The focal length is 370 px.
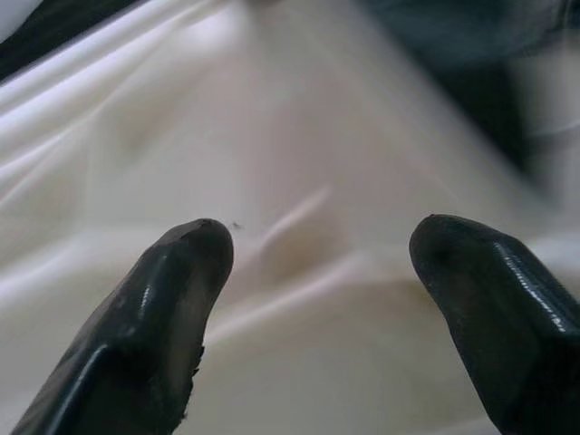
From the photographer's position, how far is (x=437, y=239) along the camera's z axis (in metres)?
0.088

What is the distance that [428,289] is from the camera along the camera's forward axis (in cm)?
9.8

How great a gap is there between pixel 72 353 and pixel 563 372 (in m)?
0.076

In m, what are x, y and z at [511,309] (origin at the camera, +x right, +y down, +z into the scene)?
(0.038, 0.016, 0.063)

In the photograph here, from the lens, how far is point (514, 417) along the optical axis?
0.209ft

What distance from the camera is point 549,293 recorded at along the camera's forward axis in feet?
0.197

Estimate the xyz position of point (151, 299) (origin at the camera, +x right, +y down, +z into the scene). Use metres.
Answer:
(-0.024, 0.014, 0.062)

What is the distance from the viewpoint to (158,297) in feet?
0.208

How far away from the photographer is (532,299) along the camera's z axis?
2.39 inches

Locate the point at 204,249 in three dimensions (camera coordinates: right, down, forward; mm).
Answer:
(-20, 8, 82)

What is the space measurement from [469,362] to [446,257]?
0.074ft

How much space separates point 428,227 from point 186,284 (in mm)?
60

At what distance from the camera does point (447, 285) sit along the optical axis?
0.085 metres

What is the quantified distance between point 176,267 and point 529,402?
0.217 feet

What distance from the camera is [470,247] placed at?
0.247ft

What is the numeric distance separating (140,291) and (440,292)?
0.067 m

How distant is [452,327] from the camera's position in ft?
0.274
